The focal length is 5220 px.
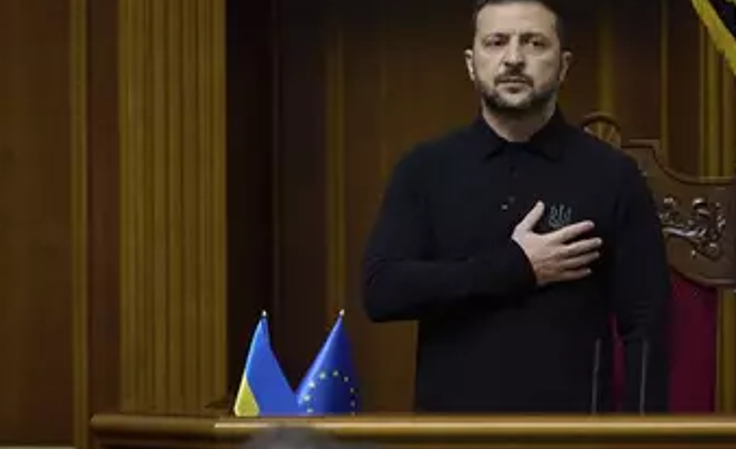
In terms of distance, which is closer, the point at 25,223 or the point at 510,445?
the point at 510,445

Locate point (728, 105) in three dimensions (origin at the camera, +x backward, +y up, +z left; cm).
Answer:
(-1243, 28, -86)

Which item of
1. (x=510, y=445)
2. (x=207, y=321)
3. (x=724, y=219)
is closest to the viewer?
(x=510, y=445)

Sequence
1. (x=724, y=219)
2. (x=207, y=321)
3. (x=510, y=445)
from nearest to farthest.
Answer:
1. (x=510, y=445)
2. (x=724, y=219)
3. (x=207, y=321)

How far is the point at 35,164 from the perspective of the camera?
12339 mm

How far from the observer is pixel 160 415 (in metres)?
8.65

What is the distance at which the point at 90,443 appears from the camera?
40.4ft

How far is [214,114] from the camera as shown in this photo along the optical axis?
12.2 m

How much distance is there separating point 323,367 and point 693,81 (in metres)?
4.12

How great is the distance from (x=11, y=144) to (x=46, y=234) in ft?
0.75

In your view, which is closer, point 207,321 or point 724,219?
point 724,219

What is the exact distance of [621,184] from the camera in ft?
30.5

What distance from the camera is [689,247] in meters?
10.4

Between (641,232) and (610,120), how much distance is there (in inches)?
63.1

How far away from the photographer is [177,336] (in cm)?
1223

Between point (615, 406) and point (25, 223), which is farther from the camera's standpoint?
point (25, 223)

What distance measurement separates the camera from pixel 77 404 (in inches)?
486

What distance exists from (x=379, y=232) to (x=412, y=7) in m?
4.20

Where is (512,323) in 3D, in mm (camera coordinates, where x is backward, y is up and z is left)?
(-9107, -173, -253)

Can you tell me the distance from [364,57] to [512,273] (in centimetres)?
456

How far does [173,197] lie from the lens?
1222 cm

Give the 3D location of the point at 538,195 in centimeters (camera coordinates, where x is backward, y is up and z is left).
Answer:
(-931, 5, -31)

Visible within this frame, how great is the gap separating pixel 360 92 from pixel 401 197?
165 inches
